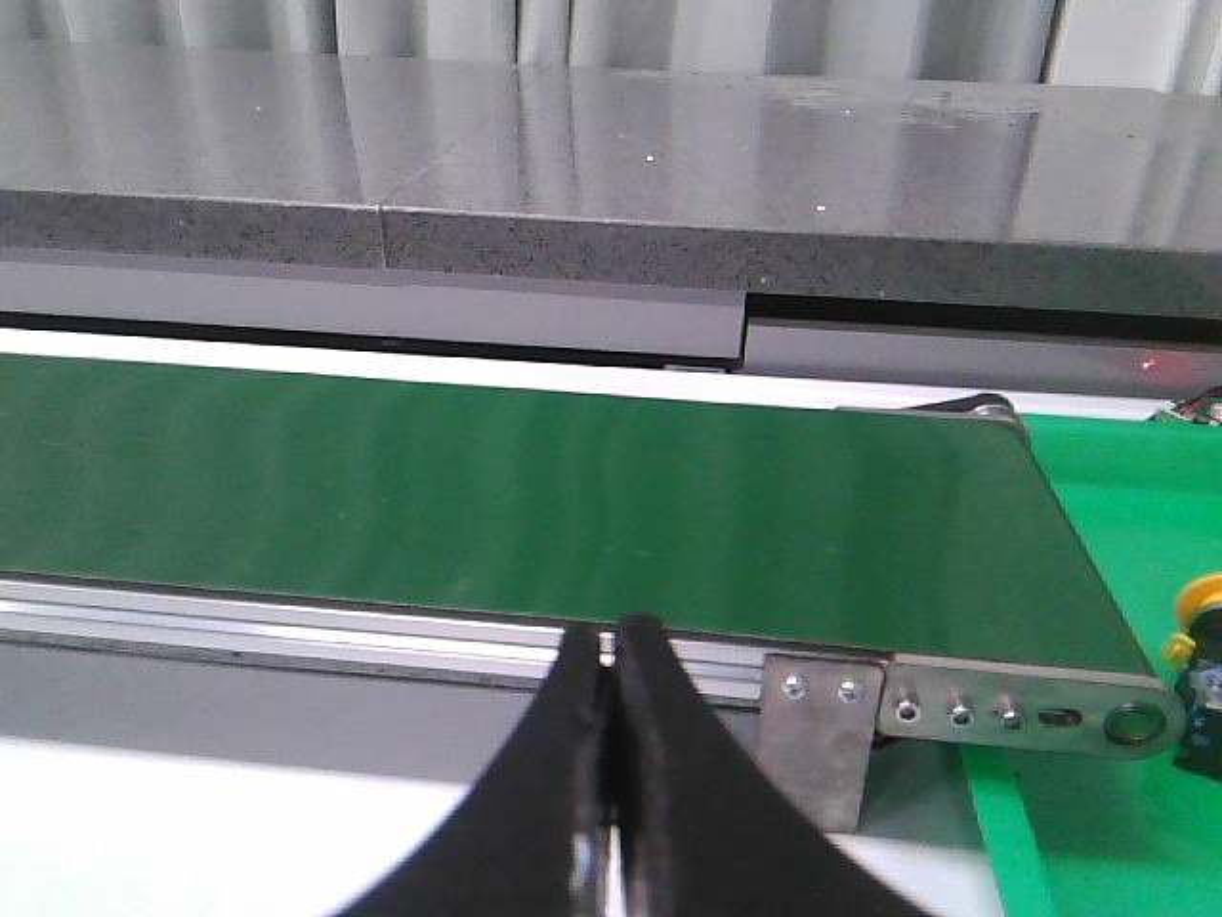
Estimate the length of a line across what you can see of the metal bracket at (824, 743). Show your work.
Actual size ≈ 3.2 cm
Edge pixels: (760, 736), (870, 749)
Size in pixels = √((870 − 760)² + (749 − 736)²) = 111 px
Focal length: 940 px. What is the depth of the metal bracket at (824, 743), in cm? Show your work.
Depth = focal length × actual size ÷ size in pixels = 940 × 3.2 ÷ 111 = 27.1 cm
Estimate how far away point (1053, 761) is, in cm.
32.4
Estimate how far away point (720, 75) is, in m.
1.040
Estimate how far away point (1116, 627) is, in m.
0.283
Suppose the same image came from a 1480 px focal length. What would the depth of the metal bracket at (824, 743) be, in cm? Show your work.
Depth = focal length × actual size ÷ size in pixels = 1480 × 3.2 ÷ 111 = 42.7 cm
